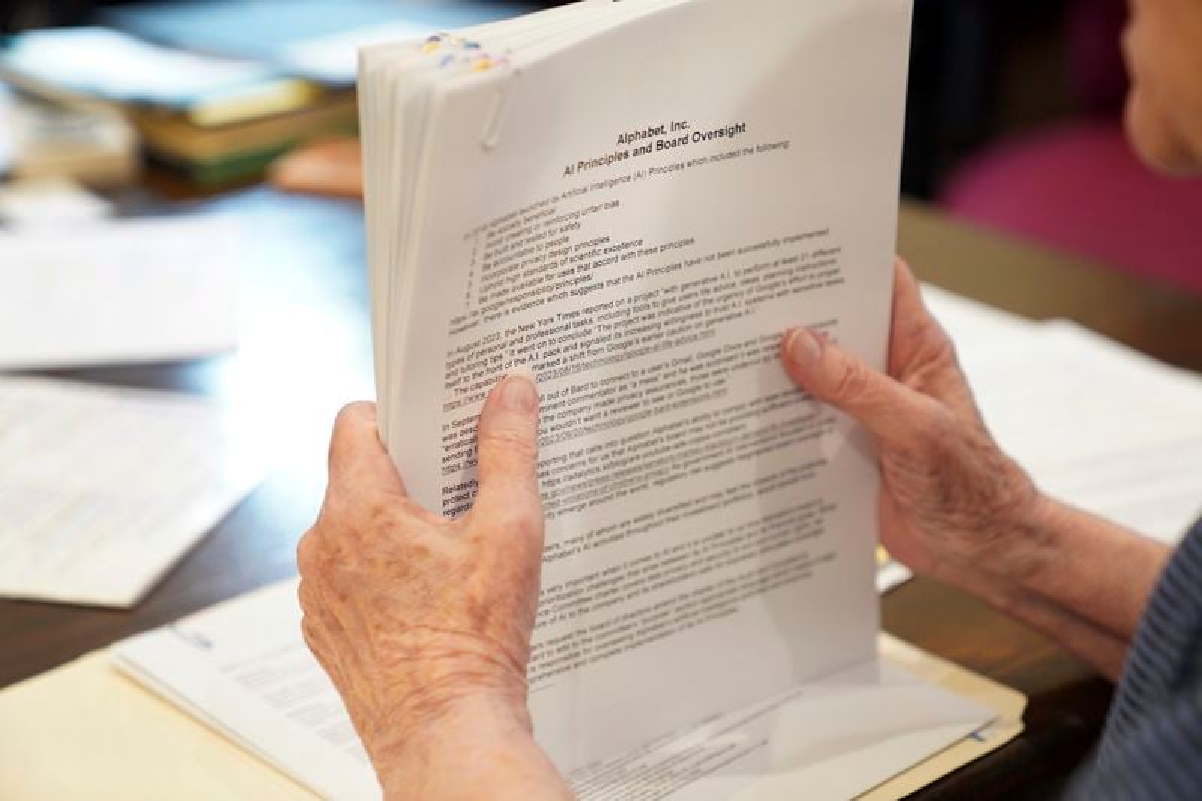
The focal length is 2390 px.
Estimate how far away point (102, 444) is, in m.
0.963
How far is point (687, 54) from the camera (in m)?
0.697
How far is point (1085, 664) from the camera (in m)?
0.833
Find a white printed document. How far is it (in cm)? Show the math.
Position in the image: (690, 761)
Endpoints: (119, 663), (1013, 731)
Size in pixels = √((1013 - 119)² + (731 - 663)²) = 897 px
Physical size ≈ 29.0 cm
Distance from the camera = focal length · physical size / size in pixels = 2390 · 29.0 / 897 = 77.3 cm
